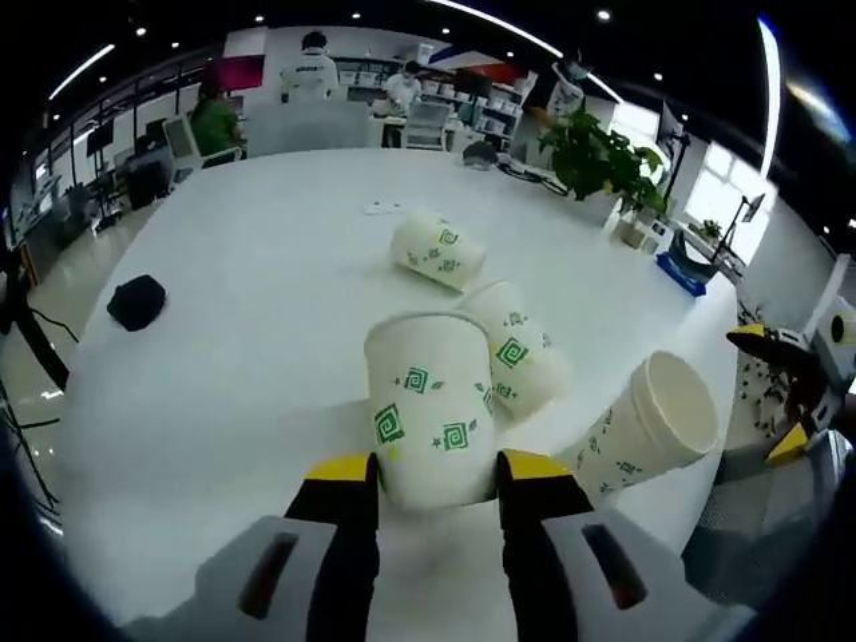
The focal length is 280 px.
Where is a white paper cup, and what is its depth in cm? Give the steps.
Pixel: (430, 246)
Opposite edges: (396, 230), (479, 268)
Size in pixels = √((479 - 396)² + (268 - 230)²) = 91 px
Actual size ≈ 9.0 cm
Depth = focal length · actual size / size in pixels = 280 · 9.0 / 91 = 27.7 cm
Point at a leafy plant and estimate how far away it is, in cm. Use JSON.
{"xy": [593, 159], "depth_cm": 53.3}
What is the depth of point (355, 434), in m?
0.171
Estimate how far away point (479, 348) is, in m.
0.121
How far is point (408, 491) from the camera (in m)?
0.089
